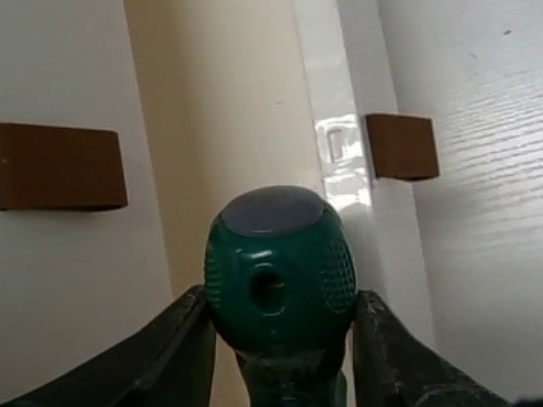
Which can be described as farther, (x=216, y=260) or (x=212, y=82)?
(x=212, y=82)

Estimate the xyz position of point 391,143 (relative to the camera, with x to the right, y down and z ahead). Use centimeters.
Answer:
(3.8, -1.9, 18.9)

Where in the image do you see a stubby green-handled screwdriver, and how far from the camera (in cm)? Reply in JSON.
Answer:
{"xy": [280, 263], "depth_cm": 12.6}

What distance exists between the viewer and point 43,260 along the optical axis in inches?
5.80

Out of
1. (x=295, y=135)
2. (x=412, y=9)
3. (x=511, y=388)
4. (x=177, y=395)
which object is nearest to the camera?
(x=177, y=395)

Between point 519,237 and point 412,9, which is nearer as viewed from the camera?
point 519,237

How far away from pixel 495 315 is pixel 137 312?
19.2 centimetres

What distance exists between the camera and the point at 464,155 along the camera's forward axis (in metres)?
0.301

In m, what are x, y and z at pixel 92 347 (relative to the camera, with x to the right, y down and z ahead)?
(-0.047, 0.037, 0.156)

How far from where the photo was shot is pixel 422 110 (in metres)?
0.310

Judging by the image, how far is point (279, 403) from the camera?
0.442ft

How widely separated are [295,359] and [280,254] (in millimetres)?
24

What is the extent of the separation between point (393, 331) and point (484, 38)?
0.768 feet

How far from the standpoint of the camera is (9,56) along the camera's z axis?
153mm

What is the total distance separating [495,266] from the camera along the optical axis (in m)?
0.292

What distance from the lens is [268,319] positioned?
0.418 ft

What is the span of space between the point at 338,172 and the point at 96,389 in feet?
0.347

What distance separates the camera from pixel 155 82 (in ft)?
0.904
